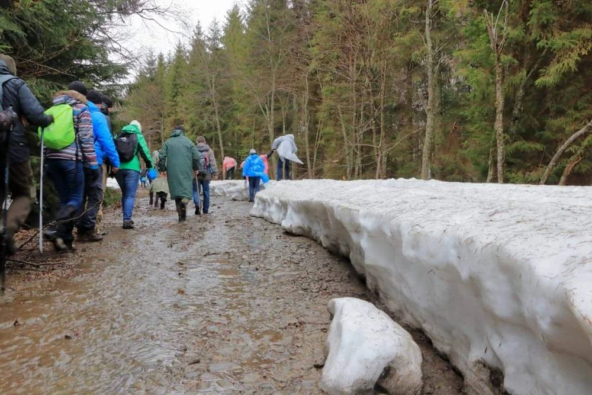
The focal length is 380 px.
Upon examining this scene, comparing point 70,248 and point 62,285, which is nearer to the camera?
point 62,285

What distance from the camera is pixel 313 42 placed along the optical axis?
17.6m

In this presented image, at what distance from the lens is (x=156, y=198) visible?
1180 centimetres

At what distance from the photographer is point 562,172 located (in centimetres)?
976

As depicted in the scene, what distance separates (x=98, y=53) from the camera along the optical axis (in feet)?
28.2

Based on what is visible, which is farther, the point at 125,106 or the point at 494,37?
the point at 125,106

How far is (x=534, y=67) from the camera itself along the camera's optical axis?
10062 millimetres

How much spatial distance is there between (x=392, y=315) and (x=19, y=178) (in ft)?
12.2

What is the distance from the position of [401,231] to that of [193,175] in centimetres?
699

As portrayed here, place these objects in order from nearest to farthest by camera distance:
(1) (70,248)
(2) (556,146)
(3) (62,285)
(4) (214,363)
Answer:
(4) (214,363) → (3) (62,285) → (1) (70,248) → (2) (556,146)

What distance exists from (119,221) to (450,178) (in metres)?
11.6

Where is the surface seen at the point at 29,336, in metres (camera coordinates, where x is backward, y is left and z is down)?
(-2.74, 1.90, 0.99)

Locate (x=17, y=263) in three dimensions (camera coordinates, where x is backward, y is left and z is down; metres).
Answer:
(-4.23, 3.07, 0.72)

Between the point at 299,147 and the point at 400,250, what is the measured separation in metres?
22.5

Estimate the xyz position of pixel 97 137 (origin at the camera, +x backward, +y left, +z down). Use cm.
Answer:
(-561, 290, -87)

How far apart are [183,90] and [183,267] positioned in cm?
3907

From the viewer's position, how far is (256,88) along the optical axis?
23.8 metres

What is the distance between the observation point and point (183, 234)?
6.45 m

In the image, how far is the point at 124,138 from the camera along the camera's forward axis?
665 cm

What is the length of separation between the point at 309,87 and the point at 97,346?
21.5m

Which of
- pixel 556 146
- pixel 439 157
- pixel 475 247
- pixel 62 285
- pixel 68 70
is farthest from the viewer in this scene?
pixel 439 157

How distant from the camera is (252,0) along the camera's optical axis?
2425cm

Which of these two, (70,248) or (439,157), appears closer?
(70,248)
